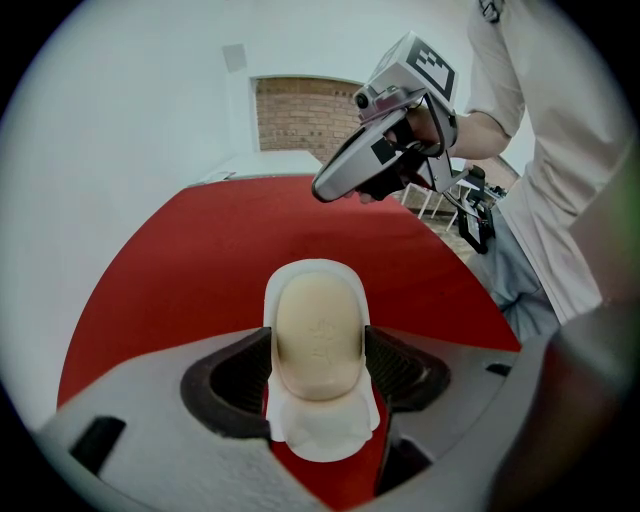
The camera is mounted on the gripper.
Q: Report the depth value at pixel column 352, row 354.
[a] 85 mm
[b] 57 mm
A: [a] 85 mm
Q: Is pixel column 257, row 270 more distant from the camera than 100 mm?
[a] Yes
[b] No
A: [a] Yes
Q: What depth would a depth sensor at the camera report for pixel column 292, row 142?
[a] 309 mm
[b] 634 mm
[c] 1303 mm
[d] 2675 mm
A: [c] 1303 mm
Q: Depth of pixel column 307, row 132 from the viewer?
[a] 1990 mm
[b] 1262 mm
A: [b] 1262 mm
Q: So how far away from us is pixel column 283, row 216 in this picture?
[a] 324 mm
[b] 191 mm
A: [a] 324 mm
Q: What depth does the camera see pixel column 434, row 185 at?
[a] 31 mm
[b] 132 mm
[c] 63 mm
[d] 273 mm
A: [b] 132 mm
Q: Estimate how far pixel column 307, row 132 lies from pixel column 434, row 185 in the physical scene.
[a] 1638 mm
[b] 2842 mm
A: [a] 1638 mm
